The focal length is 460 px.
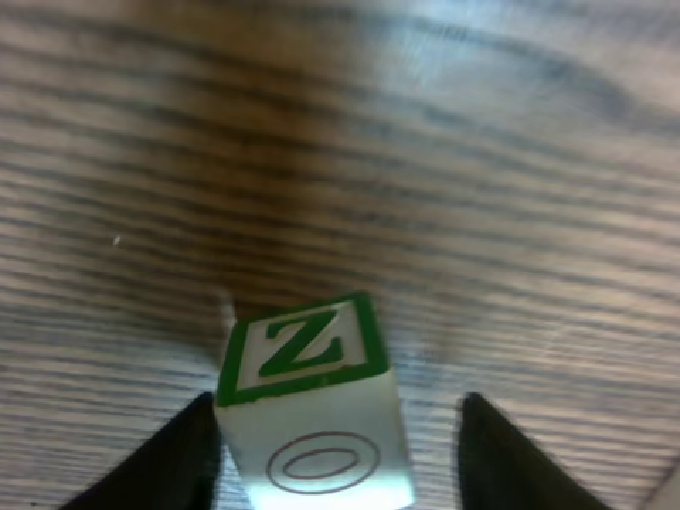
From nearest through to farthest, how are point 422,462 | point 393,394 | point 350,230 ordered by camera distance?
point 393,394 → point 350,230 → point 422,462

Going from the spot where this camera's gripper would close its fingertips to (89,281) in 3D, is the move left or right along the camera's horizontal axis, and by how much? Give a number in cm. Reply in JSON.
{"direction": "left", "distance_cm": 5.1}

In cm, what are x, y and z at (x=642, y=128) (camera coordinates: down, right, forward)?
(-2.5, 6.0, 9.2)

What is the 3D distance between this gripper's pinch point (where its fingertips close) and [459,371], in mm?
35

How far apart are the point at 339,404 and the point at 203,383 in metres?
0.047

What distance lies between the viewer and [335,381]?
74 mm

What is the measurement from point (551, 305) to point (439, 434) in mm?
43

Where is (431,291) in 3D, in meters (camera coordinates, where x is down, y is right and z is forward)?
(0.008, 0.020, 0.102)

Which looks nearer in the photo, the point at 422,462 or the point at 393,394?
the point at 393,394

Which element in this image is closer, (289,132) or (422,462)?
(289,132)

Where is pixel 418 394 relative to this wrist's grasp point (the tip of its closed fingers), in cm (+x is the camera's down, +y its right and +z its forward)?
(0.0, 2.2, 1.7)

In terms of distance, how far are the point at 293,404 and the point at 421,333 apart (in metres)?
0.042

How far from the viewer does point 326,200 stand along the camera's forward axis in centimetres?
9.4

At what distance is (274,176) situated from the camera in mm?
91

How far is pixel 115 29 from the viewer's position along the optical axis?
0.080 metres

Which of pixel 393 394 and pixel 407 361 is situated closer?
pixel 393 394

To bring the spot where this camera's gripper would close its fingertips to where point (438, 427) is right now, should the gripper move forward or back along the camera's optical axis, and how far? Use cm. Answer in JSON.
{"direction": "forward", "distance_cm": 2.1}

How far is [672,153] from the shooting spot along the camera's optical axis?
0.094m

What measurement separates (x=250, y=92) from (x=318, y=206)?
25mm

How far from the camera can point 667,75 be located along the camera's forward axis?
0.291 feet

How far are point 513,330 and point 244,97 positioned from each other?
0.078 m

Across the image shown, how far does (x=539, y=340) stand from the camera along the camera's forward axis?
0.356ft

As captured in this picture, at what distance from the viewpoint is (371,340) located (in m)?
0.082

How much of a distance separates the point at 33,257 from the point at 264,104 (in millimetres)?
58

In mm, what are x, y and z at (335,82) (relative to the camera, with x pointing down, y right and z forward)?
(-32, -1, 86)

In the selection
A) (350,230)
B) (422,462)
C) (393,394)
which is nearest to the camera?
(393,394)

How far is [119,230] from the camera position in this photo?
0.093 meters
